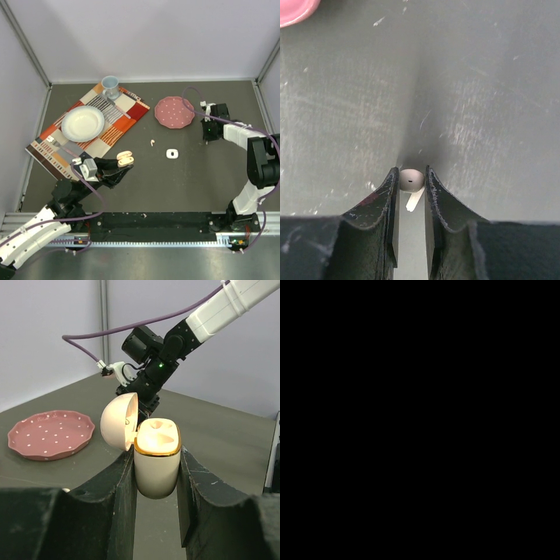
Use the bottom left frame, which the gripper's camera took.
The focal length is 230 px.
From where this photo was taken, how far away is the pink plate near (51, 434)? 0.574 m
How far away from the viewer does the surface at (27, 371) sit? 0.742 m
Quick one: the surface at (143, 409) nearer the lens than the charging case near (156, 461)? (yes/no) no
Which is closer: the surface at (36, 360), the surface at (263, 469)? the surface at (263, 469)
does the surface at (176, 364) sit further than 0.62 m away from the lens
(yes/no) no
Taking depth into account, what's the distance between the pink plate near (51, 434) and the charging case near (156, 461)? 0.525 m
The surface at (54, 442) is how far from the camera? 0.548 m
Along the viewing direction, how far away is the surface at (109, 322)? 0.946 m
